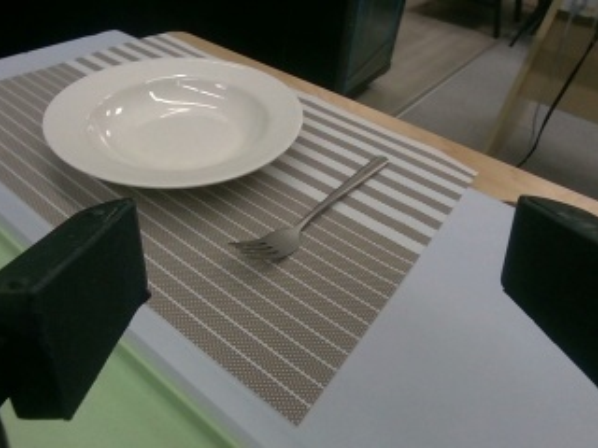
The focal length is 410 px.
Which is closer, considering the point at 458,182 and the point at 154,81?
the point at 458,182

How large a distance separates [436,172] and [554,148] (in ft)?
6.168

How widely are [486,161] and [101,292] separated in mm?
440

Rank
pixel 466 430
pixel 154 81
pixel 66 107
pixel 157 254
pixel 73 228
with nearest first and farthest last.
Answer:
1. pixel 73 228
2. pixel 466 430
3. pixel 157 254
4. pixel 66 107
5. pixel 154 81

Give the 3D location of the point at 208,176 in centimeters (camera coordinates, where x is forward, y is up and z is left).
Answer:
(28.9, 3.4, 6.5)

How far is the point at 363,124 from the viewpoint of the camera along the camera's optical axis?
431mm

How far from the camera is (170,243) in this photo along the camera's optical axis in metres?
0.284

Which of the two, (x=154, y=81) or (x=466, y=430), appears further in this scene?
(x=154, y=81)

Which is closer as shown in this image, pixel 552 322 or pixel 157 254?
pixel 552 322

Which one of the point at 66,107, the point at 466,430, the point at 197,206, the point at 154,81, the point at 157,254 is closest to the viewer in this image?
the point at 466,430

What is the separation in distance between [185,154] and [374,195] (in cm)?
16.6

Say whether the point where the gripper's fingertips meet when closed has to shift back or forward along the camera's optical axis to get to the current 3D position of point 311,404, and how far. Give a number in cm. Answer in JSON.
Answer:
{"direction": "forward", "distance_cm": 10.2}

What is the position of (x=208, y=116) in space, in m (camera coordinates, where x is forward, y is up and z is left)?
(0.395, 0.105, 0.088)

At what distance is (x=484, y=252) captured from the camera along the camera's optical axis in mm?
308

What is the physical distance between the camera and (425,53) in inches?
98.95

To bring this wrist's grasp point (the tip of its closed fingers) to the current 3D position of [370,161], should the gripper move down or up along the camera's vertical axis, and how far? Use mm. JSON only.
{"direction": "up", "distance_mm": 64}

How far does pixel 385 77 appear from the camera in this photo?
7.259 feet

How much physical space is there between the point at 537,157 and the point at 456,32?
1.468 meters

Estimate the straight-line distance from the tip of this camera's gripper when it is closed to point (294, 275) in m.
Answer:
0.165

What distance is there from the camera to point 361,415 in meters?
0.213

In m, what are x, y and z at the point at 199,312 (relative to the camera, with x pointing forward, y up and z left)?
(0.247, -0.054, 0.061)

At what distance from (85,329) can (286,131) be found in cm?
29.2

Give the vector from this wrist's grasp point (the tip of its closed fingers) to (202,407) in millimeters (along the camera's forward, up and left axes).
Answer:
(95, -88, 57)

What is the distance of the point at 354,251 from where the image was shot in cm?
29.6

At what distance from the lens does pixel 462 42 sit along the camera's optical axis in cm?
271.6

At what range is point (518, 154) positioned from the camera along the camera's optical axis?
5.804 feet

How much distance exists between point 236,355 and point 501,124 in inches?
60.24
